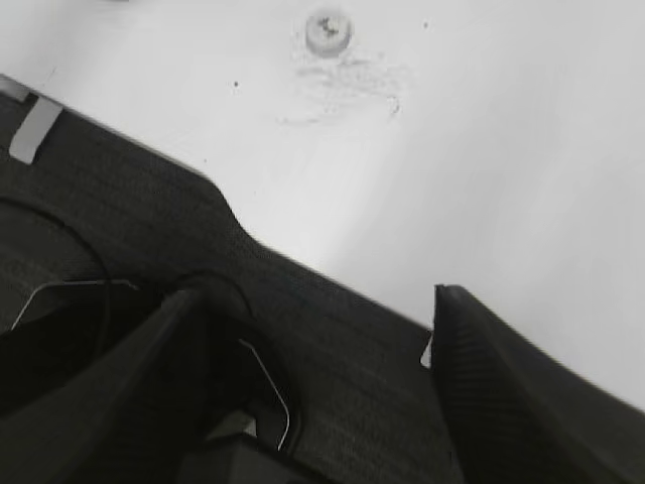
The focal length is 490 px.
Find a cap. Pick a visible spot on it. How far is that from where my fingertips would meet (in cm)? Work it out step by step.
Where the fingertips would meet: at (320, 327), depth ≈ 12.1 cm
Cap: at (330, 30), depth ≈ 34.0 cm
Forward = object depth - fingertip depth = 34.0 - 12.1 = 21.9 cm
Right of the fingertips ≈ 0.5 cm
Down from the fingertips ≈ -15.7 cm
Distance = sqrt(forward^2 + right^2 + down^2) = sqrt(21.9^2 + 0.5^2 + (-15.7)^2) = 27.0 cm
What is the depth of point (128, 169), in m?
1.149
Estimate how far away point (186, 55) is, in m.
0.339
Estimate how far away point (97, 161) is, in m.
1.156
